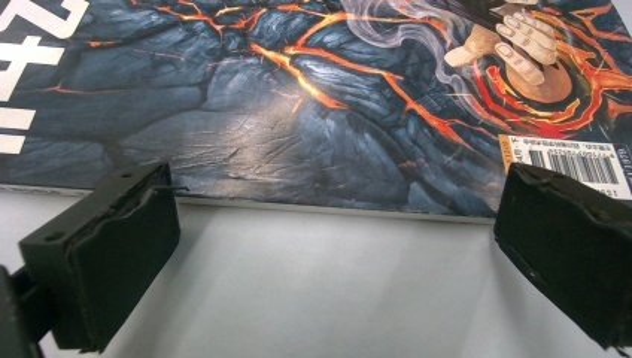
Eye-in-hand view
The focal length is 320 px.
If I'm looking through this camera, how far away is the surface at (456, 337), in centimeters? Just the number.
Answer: 8.8
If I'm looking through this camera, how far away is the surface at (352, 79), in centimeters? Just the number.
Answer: 11.1
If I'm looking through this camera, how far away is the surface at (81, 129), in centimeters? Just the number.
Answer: 9.8
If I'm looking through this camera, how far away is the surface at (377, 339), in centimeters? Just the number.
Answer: 8.7
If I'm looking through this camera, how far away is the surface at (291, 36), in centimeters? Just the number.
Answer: 11.7
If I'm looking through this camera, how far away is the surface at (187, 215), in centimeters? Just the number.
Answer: 9.6
